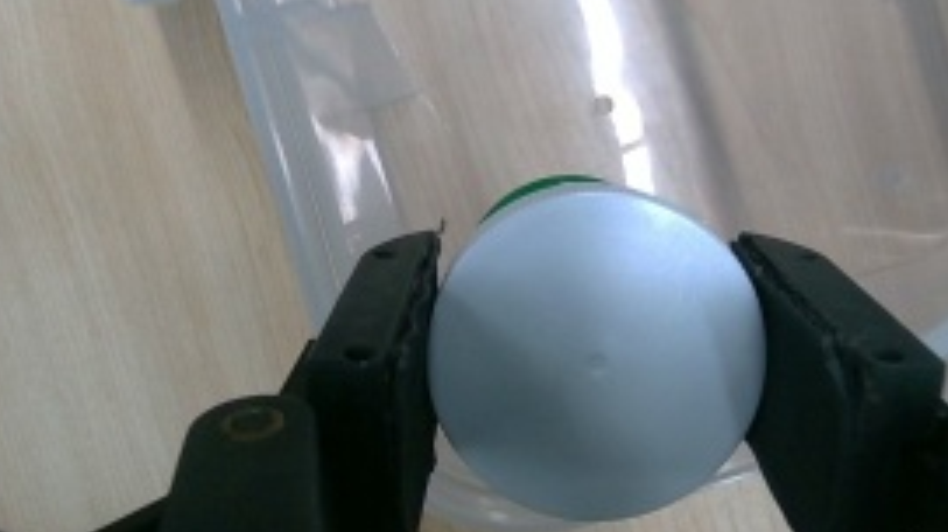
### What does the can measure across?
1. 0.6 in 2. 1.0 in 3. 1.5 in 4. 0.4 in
3. 1.5 in

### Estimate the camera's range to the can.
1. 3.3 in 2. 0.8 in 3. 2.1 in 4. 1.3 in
1. 3.3 in

